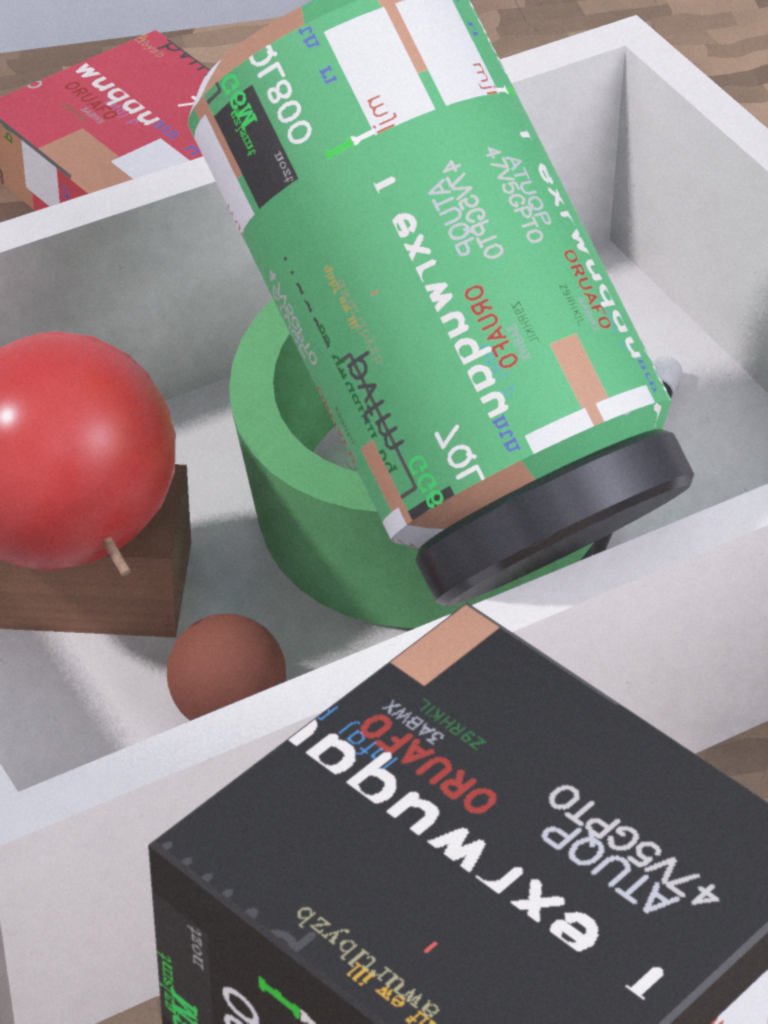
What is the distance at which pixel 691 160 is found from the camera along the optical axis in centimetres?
79.8

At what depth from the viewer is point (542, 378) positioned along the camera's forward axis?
0.624m

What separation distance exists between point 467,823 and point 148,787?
20.9 cm

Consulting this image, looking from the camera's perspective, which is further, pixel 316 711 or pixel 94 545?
pixel 94 545

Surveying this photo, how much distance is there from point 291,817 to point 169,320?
1.300ft

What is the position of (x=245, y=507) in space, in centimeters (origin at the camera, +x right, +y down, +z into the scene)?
(-3.9, -0.1, 76.8)

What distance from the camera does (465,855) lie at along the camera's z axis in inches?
15.63

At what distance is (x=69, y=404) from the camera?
0.667 m

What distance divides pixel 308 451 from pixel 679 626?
0.111 metres

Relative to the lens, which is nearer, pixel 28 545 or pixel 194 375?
pixel 28 545

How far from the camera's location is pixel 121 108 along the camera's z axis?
0.867m

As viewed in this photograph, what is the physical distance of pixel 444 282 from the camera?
62.6 cm

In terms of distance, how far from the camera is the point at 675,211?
32.15 inches

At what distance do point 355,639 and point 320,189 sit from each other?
146 mm

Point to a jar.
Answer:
(438, 287)

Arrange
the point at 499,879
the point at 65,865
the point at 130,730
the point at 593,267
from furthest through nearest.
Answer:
the point at 130,730 → the point at 593,267 → the point at 65,865 → the point at 499,879

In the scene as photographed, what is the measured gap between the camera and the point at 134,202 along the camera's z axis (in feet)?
2.466

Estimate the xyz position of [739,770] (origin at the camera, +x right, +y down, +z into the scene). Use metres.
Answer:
(0.091, 0.066, 0.703)
